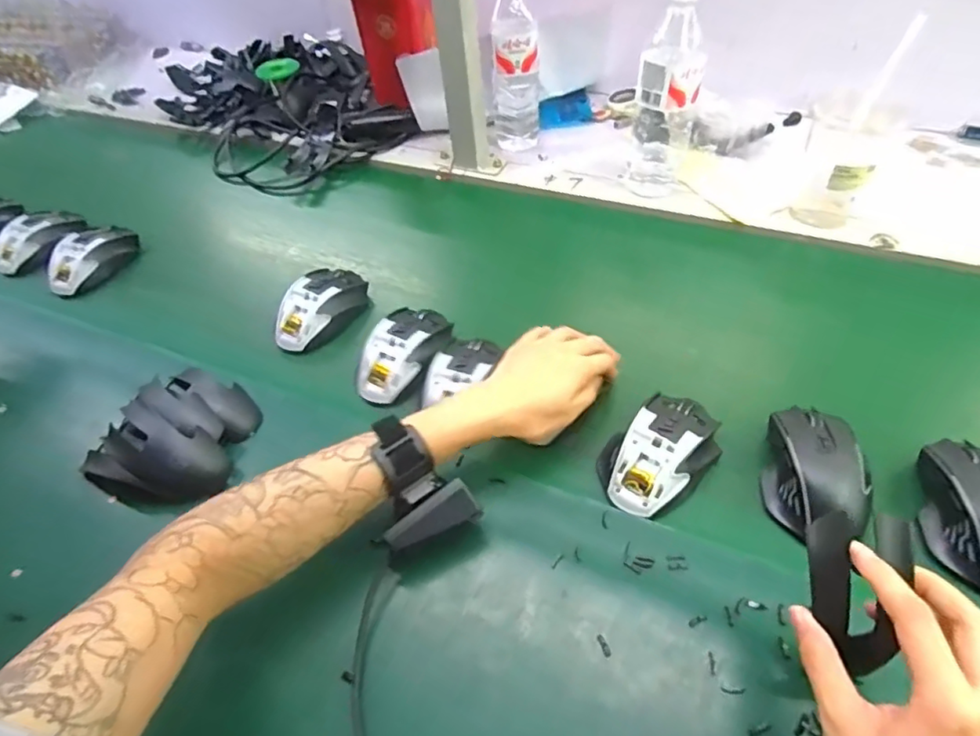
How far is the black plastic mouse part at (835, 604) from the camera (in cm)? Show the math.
Endpoints: (845, 512), (858, 678)
Physical size ≈ 9.1 cm
Apparent size = √((858 - 845)² + (678 - 512)²) = 167 px
Focal length ≈ 570 px
Depth = focal length · physical size / apparent size = 570 · 9.1 / 167 = 31.1 cm
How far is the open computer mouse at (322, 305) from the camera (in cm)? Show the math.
Endpoints: (277, 345), (354, 272)
Physical size ≈ 11.5 cm
Apparent size = √((354 - 277)² + (345 - 272)²) = 106 px
Depth = focal length · physical size / apparent size = 570 · 11.5 / 106 = 61.8 cm
